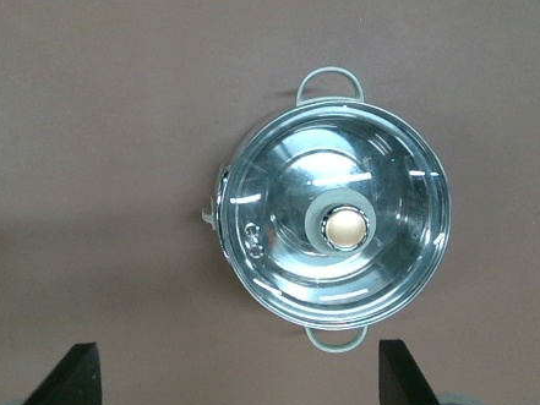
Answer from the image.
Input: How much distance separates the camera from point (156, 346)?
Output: Maybe 64.4 centimeters.
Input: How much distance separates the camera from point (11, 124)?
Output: Maybe 59.8 centimeters.
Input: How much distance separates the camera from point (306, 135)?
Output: Maybe 55.8 centimeters.
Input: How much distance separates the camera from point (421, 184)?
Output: Maybe 51.5 centimeters.
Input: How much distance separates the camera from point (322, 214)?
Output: Maybe 45.2 centimeters.
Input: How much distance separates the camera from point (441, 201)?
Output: Maybe 50.1 centimeters.
